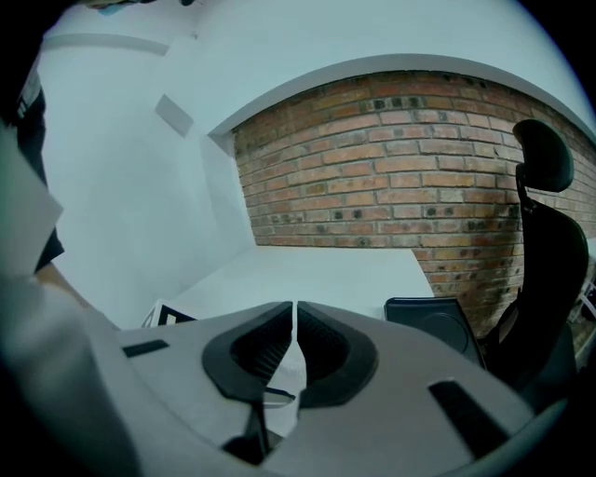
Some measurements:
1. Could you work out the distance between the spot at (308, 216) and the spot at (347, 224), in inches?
6.9 inches.
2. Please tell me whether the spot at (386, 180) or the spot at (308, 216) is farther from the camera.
The spot at (308, 216).
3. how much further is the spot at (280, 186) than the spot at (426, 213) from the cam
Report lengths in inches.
8.8 inches.
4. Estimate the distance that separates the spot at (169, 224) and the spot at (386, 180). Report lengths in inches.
33.2 inches.
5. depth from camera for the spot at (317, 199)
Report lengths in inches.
23.1 inches.
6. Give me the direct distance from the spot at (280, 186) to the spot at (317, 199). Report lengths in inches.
7.3 inches.
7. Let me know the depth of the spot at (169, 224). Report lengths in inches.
17.4 inches.
